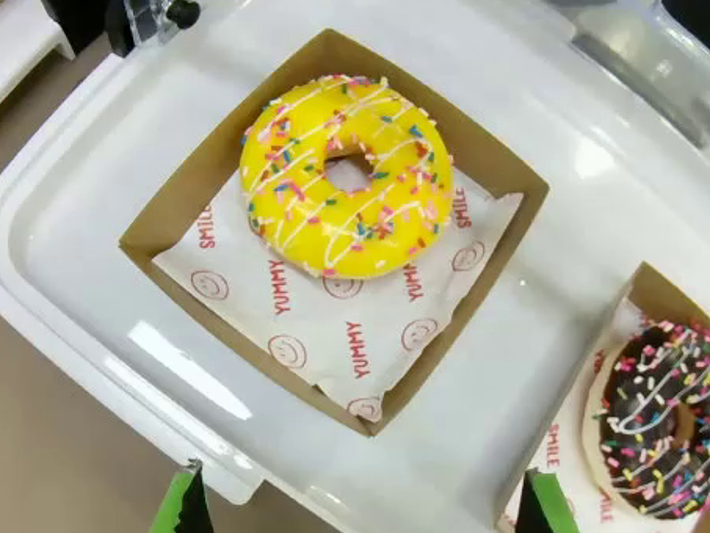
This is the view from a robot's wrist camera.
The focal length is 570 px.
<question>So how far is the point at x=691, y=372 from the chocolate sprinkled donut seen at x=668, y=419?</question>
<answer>2.6 cm</answer>
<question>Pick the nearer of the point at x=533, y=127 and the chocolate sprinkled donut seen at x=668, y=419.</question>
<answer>the chocolate sprinkled donut seen at x=668, y=419</answer>
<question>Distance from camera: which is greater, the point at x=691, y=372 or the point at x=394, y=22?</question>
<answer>the point at x=394, y=22</answer>
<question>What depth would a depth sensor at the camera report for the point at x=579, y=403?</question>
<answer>25.0 cm</answer>
